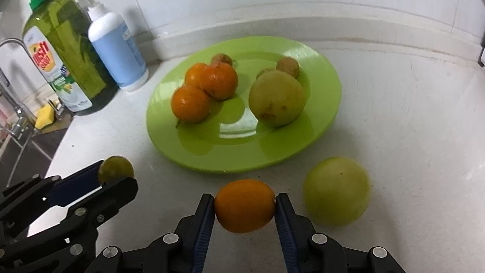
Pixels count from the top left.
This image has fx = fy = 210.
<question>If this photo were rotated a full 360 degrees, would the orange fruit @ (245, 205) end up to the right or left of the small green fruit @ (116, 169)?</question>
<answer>right</answer>
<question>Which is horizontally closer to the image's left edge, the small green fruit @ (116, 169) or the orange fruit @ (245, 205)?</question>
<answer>the small green fruit</answer>
